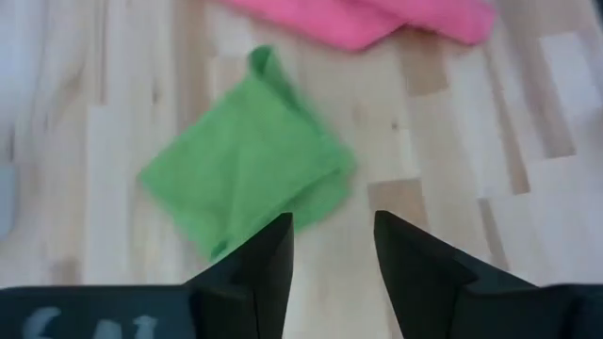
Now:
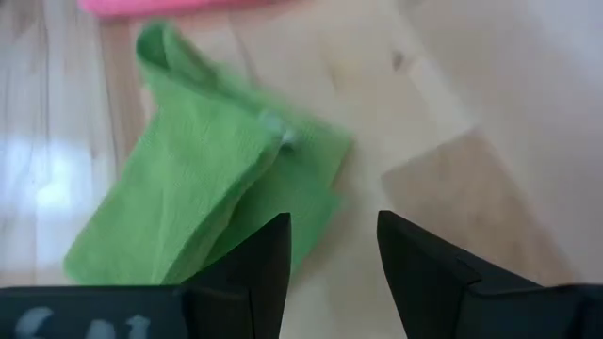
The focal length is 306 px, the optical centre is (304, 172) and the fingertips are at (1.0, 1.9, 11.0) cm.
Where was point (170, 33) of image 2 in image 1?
[274, 52]
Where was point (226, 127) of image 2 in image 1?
[298, 134]
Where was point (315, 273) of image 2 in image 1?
[317, 227]
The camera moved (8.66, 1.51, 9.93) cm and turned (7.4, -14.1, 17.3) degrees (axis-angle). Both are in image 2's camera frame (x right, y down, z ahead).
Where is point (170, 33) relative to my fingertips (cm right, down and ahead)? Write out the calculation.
In image 1: (274, 52)
Lens distortion: small
Without the rotation = (274, 52) rotated by (-7.4, 14.1, -17.3) degrees = (321, 98)
Disparity in x = 321 - 170 = 151 px
Pixels from centre = 321 - 304 = 17 px
Depth = (focal length · move right - pixels from centre · move ahead) / disparity = (306 · 8.66 - 17 · 9.93) / 151 = (2649.96 - 168.81) / 151 = 2481.15 / 151 = 16.4 cm
Right of the camera = (x - centre x) · depth / focal length = (170 - 304) · 16.4 / 306 = -7.2 cm
Down from the camera = (y - centre y) · depth / focal length = (33 - 172) · 16.4 / 306 = -7.4 cm
From the fingertips = (right, down, depth) - fingertips = (-7.2, -7.4, 16.4) - (1.0, 1.9, 11.0) = (-8.2, -9.3, 5.4) cm
Is that point where the fingertips would close? no
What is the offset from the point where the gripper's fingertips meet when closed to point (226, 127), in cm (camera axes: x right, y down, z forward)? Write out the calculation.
In image 1: (298, 134)
Lens distortion: small
Without the rotation = (298, 134) rotated by (-7.4, 14.1, -17.3) degrees = (368, 165)
Disparity in x = 368 - 226 = 142 px
Pixels from centre = 368 - 304 = 64 px
Depth = (focal length · move right - pixels from centre · move ahead) / disparity = (306 · 8.66 - 64 · 9.93) / 142 = (2649.96 - 635.52) / 142 = 2014.44 / 142 = 14.2 cm
Right of the camera = (x - centre x) · depth / focal length = (226 - 304) · 14.2 / 306 = -3.6 cm
Down from the camera = (y - centre y) · depth / focal length = (127 - 172) · 14.2 / 306 = -2.1 cm
From the fingertips = (right, down, depth) - fingertips = (-3.6, -2.1, 14.2) - (1.0, 1.9, 11.0) = (-4.6, -4.0, 3.2) cm
Is that point where the fingertips would close? no
